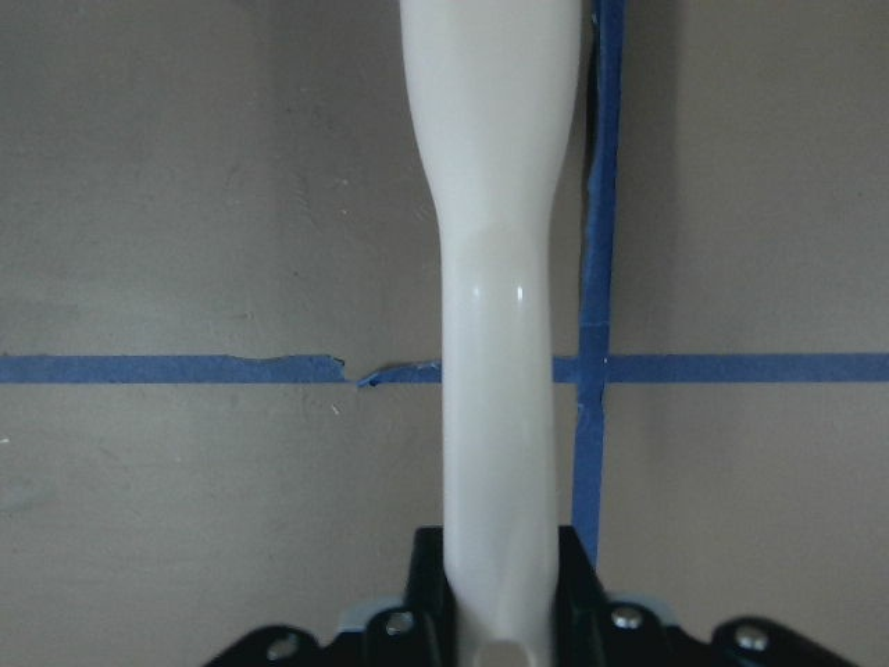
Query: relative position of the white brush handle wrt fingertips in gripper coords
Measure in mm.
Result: About 3 millimeters left, 117 millimeters up and 16 millimeters back.
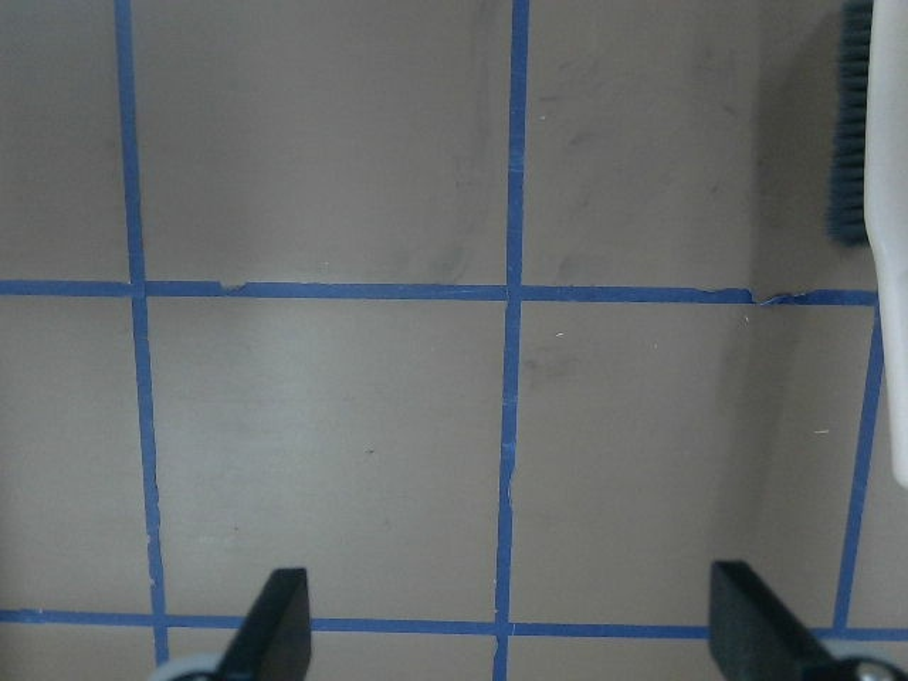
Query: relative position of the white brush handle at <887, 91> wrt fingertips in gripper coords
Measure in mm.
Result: About 218 millimeters right, 174 millimeters up and 205 millimeters forward.
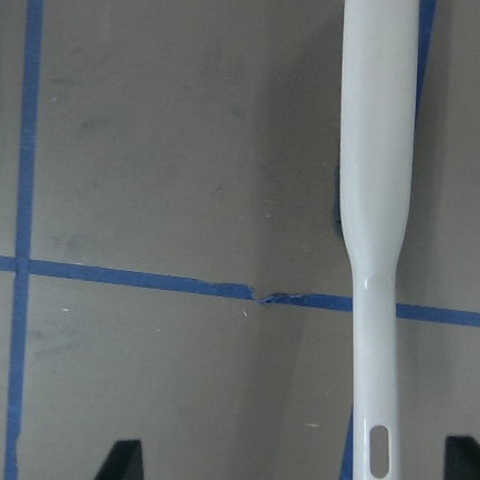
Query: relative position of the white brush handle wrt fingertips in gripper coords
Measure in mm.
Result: About 53 millimeters right, 158 millimeters up and 117 millimeters forward.
